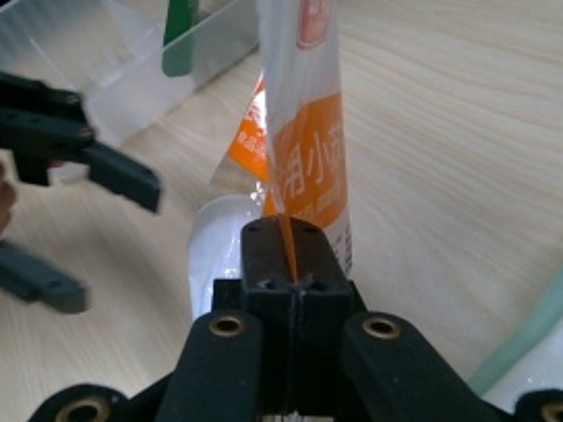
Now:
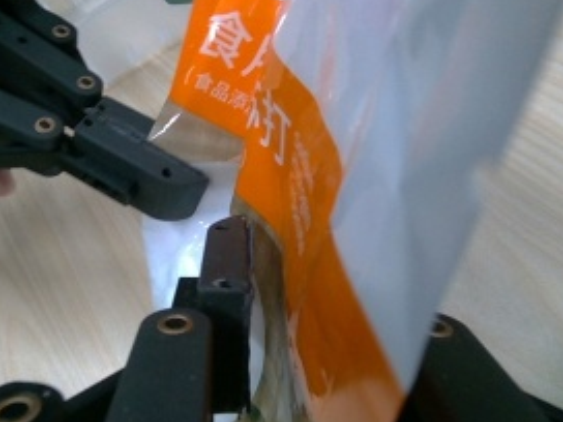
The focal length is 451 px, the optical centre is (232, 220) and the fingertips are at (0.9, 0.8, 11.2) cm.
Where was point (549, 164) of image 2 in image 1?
[469, 184]
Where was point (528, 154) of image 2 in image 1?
[453, 177]
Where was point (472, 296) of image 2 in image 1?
[411, 290]
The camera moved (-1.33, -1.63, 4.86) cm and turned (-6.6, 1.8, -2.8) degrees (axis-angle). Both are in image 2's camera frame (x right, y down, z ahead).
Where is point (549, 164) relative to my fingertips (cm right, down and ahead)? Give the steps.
Same point in image 1: (469, 184)
Lens distortion: small
Without the rotation = (469, 184) rotated by (6.6, -1.8, 2.8) degrees = (457, 143)
Disparity in x = 457 - 549 = -92 px
Pixels from centre = 457 - 232 = 225 px
Depth = (focal length * move right - pixels from centre * move ahead) / disparity = (451 * (-1.33) - 225 * 4.86) / (-92) = (-599.83 - 1093.5) / (-92) = -1693.33 / (-92) = 18.4 cm
Right of the camera: about 13.1 cm
Down from the camera: about -2.3 cm
From the fingertips = (right, down, depth) - fingertips = (13.1, -2.3, 18.4) - (0.9, 0.8, 11.2) = (12.2, -3.1, 7.2) cm
If I closed now, would that point be between the fingertips? no
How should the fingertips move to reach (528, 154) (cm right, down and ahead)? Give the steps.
Same point in image 1: (453, 177)
Lens distortion: small
Without the rotation = (453, 177) rotated by (6.6, -1.8, 2.8) degrees = (442, 135)
Disparity in x = 442 - 528 = -86 px
Pixels from centre = 442 - 232 = 210 px
Depth = (focal length * move right - pixels from centre * move ahead) / disparity = (451 * (-1.33) - 210 * 4.86) / (-86) = (-599.83 - 1020.6) / (-86) = -1620.43 / (-86) = 18.8 cm
Right of the camera: about 12.5 cm
Down from the camera: about -2.8 cm
From the fingertips = (right, down, depth) - fingertips = (12.5, -2.8, 18.8) - (0.9, 0.8, 11.2) = (11.6, -3.6, 7.6) cm
If I closed now, would that point be between the fingertips? no
